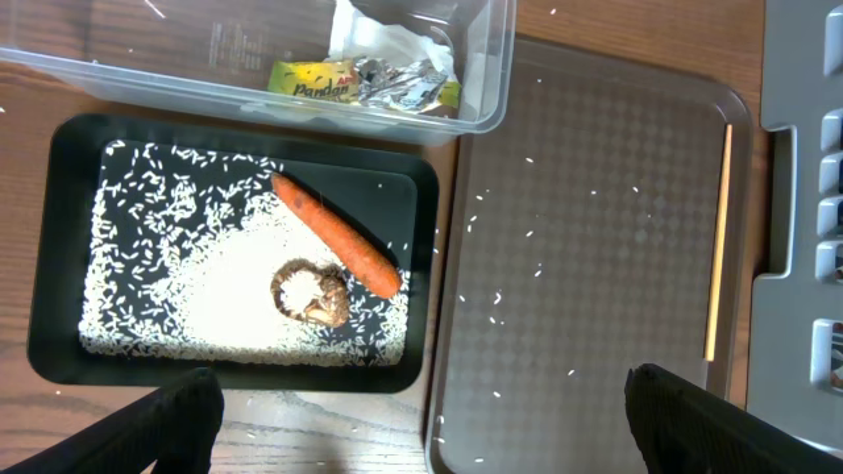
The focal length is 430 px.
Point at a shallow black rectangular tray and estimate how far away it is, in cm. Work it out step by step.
Position in the image: (66, 364)
Edges: (40, 244), (429, 287)
Apparent size = √((429 − 40)² + (287 − 244)²) = 391 px
Actual size ≈ 28.9 cm
Distance from the camera = focal length × actual size ÷ apparent size = 430 × 28.9 ÷ 391 = 31.8 cm
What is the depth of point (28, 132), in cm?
32.0
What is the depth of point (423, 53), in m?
0.368
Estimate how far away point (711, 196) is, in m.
0.431
